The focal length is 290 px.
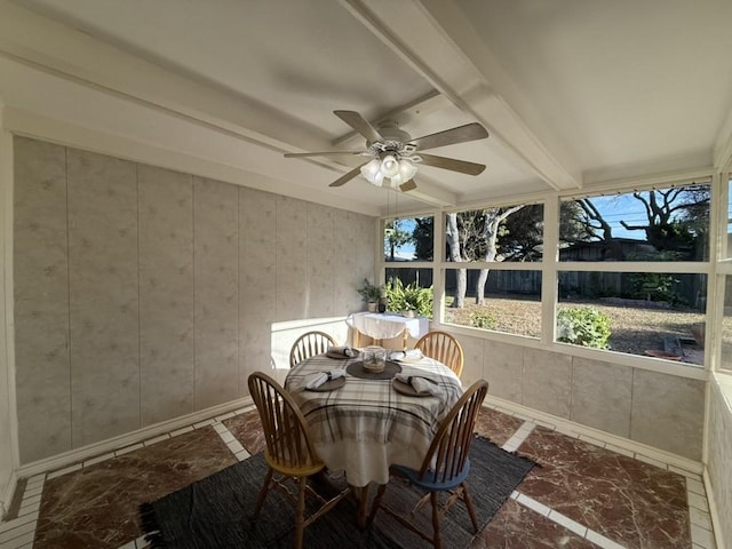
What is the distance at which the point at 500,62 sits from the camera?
137 cm

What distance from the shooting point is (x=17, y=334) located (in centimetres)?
199

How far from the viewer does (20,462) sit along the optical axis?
201cm

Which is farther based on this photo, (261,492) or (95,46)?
(261,492)

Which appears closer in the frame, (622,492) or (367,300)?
(622,492)

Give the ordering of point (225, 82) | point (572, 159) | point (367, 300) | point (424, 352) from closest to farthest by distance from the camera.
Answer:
1. point (225, 82)
2. point (572, 159)
3. point (424, 352)
4. point (367, 300)

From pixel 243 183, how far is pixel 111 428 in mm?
2402

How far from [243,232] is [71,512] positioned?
2.34 m

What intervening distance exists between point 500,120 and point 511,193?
1.88 metres

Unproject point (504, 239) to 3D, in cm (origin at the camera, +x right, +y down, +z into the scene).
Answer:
(161, -40, 341)

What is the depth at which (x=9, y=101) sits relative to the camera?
182cm

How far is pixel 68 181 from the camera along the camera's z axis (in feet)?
7.04

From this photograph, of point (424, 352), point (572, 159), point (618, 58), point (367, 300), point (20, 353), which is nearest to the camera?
point (618, 58)

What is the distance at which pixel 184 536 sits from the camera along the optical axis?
1.63 meters

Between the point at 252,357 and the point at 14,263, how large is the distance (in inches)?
76.0

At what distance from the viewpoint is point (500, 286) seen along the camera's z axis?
136 inches

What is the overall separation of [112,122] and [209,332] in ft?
6.04

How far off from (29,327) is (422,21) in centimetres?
299

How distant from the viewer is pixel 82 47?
4.29ft

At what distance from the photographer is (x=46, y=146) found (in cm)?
206

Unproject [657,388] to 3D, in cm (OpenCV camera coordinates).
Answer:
(242, 95, 244)

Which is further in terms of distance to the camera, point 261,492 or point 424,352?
point 424,352

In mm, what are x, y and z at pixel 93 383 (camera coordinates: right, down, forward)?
(-2116, 847, 2277)
